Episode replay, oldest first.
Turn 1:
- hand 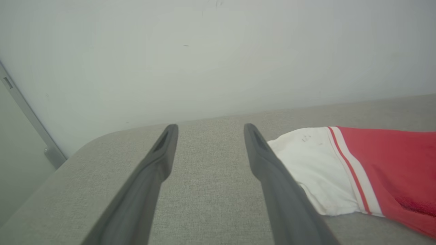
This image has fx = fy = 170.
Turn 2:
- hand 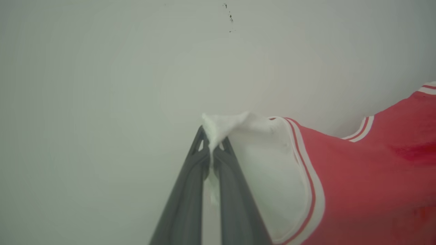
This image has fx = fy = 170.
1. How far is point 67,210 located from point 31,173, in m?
0.084 m
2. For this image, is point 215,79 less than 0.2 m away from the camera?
no
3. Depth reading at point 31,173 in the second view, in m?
0.256 m
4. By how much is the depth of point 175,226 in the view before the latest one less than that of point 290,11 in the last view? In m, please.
0.068 m
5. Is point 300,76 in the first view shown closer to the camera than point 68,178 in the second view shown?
no
